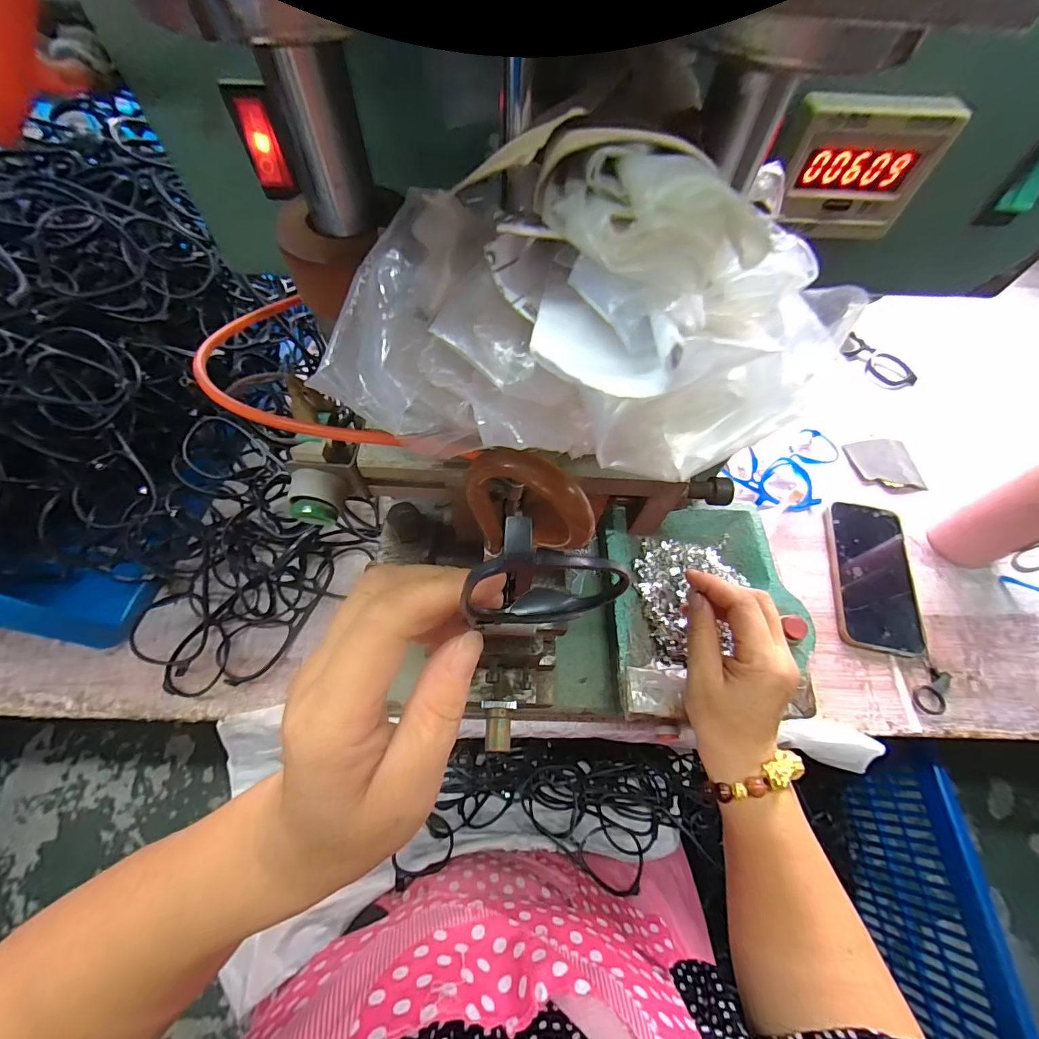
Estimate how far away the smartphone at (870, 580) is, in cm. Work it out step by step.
Edge pixels: (864, 505), (884, 653)
Actual size across the view: about 15.4 cm
Size in the image = sqrt((884 - 864)^2 + (653 - 505)^2) = 149 px
Focal length: about 440 px
Depth = focal length * actual size / size in the image = 440 * 15.4 / 149 = 45.5 cm
